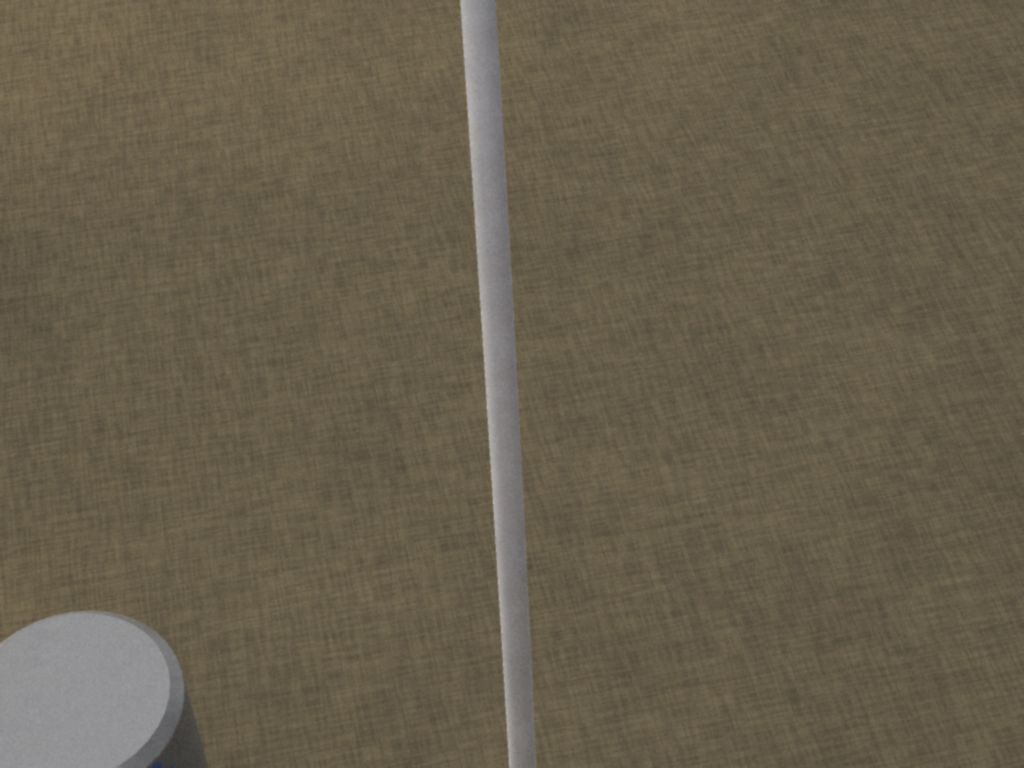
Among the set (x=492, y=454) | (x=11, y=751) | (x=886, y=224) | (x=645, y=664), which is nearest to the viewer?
(x=492, y=454)

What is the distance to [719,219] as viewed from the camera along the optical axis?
3.098ft

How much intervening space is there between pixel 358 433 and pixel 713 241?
20.1 centimetres

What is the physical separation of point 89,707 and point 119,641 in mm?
27

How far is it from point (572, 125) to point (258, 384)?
8.86 inches

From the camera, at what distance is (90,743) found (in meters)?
0.631

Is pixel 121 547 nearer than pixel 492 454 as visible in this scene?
No

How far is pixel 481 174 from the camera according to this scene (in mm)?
412

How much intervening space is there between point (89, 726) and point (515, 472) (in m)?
0.245

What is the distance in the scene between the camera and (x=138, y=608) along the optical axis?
801mm

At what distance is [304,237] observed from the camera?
94.4 centimetres

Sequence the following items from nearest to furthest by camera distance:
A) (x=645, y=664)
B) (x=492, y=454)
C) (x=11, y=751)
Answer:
1. (x=492, y=454)
2. (x=11, y=751)
3. (x=645, y=664)

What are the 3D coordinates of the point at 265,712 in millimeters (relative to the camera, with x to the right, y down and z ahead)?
(-96, 129, 766)

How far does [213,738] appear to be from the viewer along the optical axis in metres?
0.759

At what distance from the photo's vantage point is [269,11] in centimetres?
106.2

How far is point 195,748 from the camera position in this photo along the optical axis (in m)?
0.665

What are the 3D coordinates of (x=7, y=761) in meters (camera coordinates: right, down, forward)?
(-0.162, 0.121, 0.628)

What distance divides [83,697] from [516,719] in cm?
19.7

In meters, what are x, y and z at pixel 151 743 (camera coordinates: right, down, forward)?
(-0.116, 0.116, 0.632)

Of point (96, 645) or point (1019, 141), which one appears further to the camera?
point (1019, 141)

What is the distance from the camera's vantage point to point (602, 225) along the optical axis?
944 mm

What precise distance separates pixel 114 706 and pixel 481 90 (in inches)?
12.38

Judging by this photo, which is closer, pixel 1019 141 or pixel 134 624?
pixel 134 624
